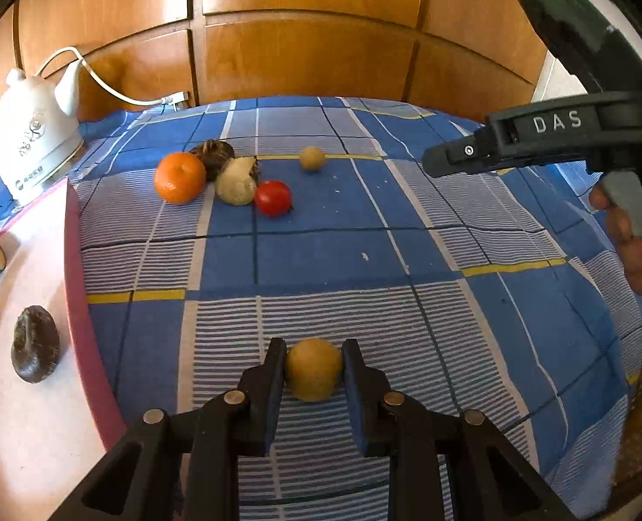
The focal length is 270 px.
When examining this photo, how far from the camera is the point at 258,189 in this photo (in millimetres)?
180

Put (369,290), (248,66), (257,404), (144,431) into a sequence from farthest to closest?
(248,66), (369,290), (257,404), (144,431)

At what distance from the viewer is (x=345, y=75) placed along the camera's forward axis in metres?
0.397

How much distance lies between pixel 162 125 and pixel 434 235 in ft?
1.215

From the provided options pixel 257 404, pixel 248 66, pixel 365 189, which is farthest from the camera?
pixel 248 66

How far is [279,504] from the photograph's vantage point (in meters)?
0.074

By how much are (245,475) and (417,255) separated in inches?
6.59

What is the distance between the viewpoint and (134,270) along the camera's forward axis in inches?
5.61

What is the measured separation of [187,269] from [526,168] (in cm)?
41.5

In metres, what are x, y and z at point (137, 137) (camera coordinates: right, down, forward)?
(-0.243, -0.171, 0.270)

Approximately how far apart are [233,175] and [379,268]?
4.66 inches

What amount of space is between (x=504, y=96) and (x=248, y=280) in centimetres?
70.3

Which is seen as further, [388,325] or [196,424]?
[388,325]

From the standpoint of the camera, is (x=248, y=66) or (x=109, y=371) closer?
(x=109, y=371)

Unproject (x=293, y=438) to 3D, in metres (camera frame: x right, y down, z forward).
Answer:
(-0.011, 0.076, 0.096)

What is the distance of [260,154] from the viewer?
249 mm

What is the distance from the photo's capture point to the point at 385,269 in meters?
0.168

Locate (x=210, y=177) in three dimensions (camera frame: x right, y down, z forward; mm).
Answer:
(-94, -73, 208)

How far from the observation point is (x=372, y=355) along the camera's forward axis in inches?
5.04

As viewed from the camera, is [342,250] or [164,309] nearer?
[164,309]

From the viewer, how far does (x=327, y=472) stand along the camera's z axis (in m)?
0.086

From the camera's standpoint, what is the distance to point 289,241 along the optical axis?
17.5 centimetres

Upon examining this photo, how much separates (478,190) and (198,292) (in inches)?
11.69
